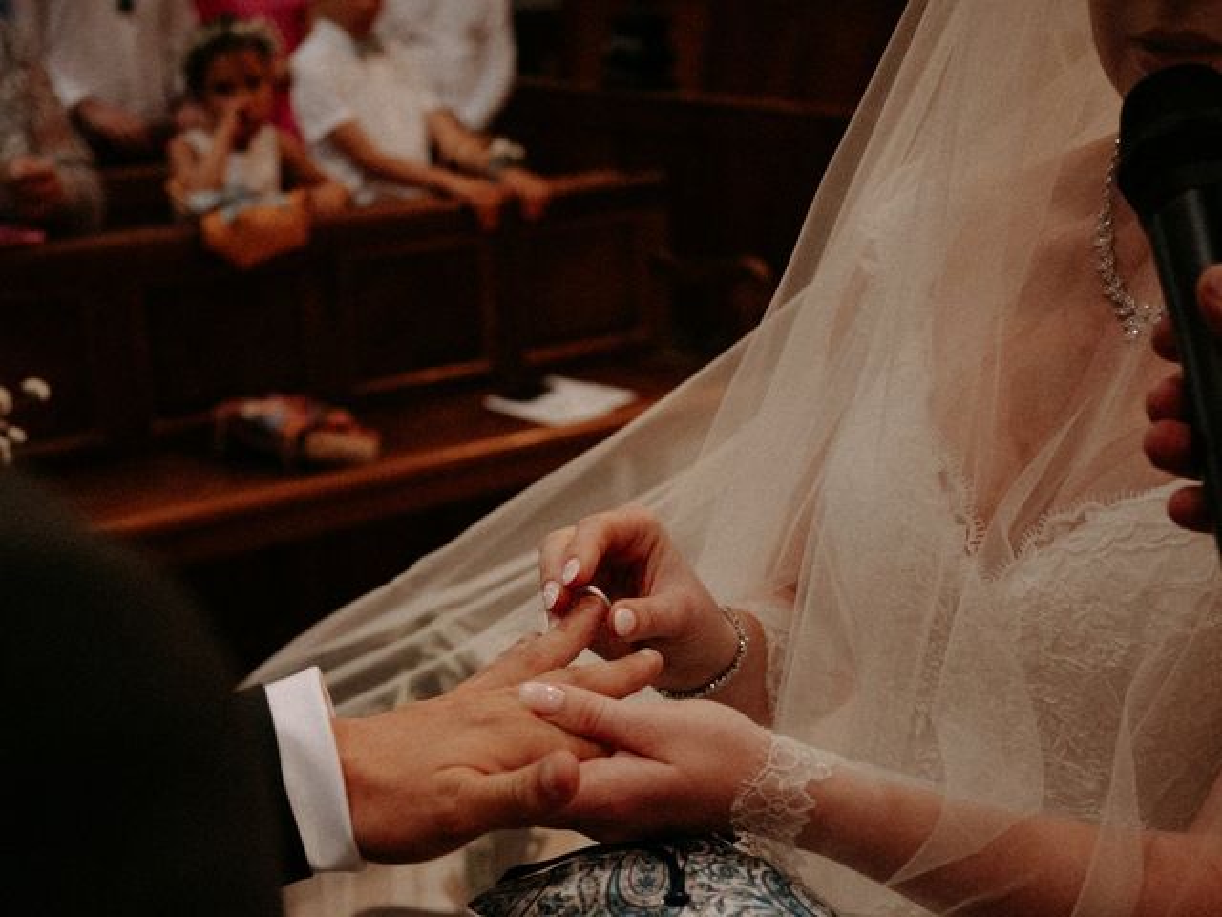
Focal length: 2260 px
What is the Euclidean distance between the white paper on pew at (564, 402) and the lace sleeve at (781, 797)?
About 1.90 meters

